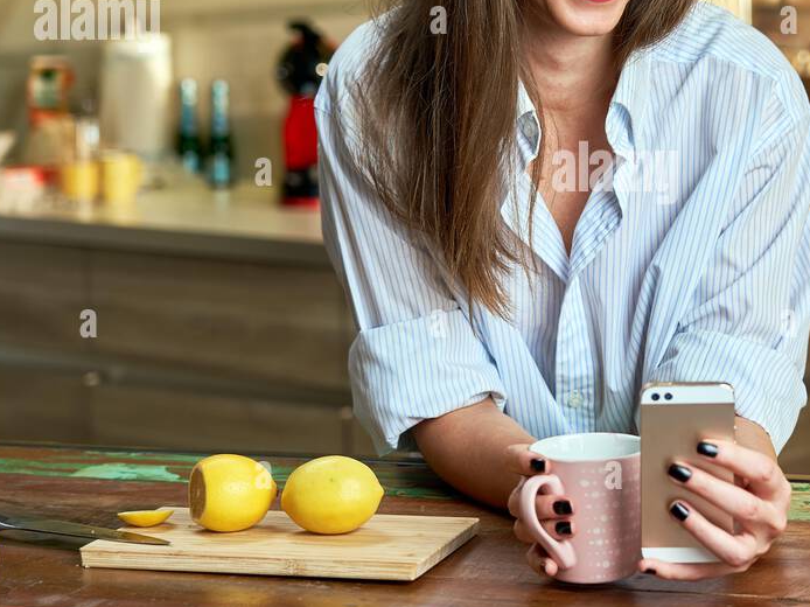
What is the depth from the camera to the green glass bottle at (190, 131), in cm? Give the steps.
Opposite edges: (185, 78), (191, 171)
True size across the view: about 19.6 cm
Size in the image = sqrt((191 - 185)^2 + (171 - 78)^2) = 93 px
Focal length: about 1850 px
Depth = focal length * true size / size in the image = 1850 * 19.6 / 93 = 389.9 cm
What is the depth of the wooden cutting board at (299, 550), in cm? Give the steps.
Opposite edges: (86, 543), (455, 550)
True size across the view: about 26.7 cm
Size in the image = sqrt((455 - 86)^2 + (550 - 543)^2) = 369 px
Depth = focal length * true size / size in the image = 1850 * 26.7 / 369 = 133.9 cm
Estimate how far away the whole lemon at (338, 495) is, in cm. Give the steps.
Opposite edges: (280, 495), (383, 495)
True size across the view: about 7.7 cm
Size in the image = 383 - 280 = 103 px
Depth = focal length * true size / size in the image = 1850 * 7.7 / 103 = 138.3 cm
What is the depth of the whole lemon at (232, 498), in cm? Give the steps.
Opposite edges: (188, 491), (277, 491)
True size across the view: about 6.6 cm
Size in the image = 277 - 188 = 89 px
Depth = focal length * true size / size in the image = 1850 * 6.6 / 89 = 137.2 cm
